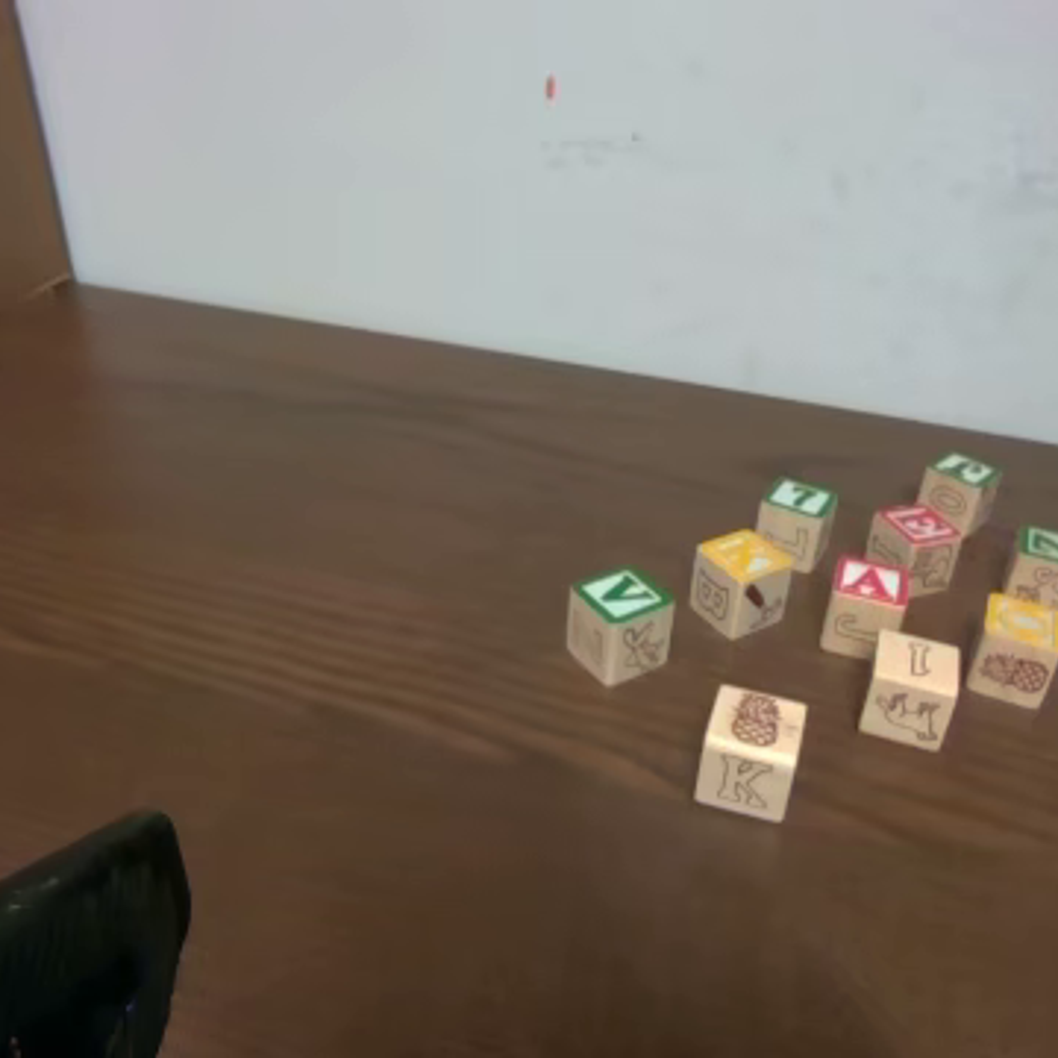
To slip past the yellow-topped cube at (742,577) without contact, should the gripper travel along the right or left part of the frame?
Left.
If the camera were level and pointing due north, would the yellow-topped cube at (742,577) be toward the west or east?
East.
